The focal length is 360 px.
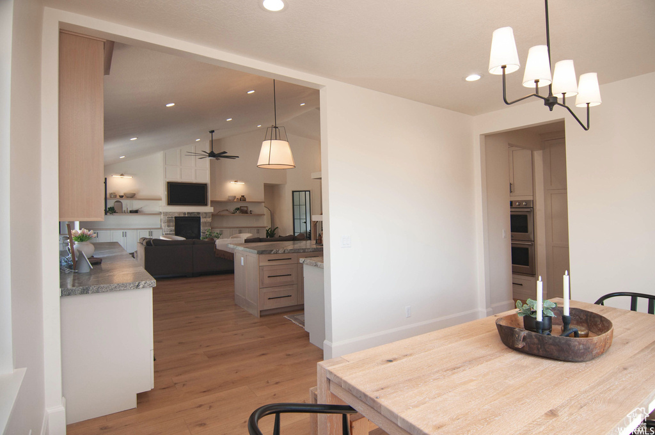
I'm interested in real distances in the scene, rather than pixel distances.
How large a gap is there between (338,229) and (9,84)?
7.26 ft

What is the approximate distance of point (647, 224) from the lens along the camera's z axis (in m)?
2.93

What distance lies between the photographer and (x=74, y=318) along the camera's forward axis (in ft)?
6.88

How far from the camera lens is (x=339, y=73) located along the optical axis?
9.43ft

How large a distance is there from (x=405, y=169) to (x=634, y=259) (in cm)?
205

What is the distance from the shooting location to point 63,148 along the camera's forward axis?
2.03 meters

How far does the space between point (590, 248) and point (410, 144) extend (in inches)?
74.4

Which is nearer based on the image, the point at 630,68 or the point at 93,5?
the point at 93,5

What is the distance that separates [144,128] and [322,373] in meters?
6.43

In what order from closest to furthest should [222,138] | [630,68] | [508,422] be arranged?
[508,422], [630,68], [222,138]

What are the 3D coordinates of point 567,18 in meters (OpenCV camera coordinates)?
(1.40, -1.16, 2.08)

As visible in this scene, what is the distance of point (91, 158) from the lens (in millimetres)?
2107

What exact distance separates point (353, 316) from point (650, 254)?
2490 mm

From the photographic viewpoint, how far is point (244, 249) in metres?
4.66

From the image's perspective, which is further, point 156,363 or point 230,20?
point 156,363

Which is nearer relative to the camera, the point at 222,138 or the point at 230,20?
the point at 230,20

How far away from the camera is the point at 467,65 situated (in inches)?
109

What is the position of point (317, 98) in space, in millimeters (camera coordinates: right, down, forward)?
(-198, -2381, 7121)

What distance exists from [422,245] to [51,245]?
9.90ft

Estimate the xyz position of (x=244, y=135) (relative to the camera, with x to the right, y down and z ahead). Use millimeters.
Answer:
(-2759, -2716, 11883)

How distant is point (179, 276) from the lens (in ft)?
24.8

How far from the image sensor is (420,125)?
3.69 metres

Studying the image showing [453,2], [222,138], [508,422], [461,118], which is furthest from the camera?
[222,138]
